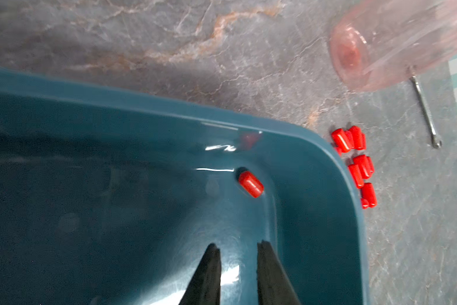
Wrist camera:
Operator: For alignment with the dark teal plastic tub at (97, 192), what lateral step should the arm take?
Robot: Left: 7.1 cm.
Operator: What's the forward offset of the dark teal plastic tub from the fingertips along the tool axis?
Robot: About 1.7 cm.
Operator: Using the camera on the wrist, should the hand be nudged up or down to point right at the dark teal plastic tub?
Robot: Up.
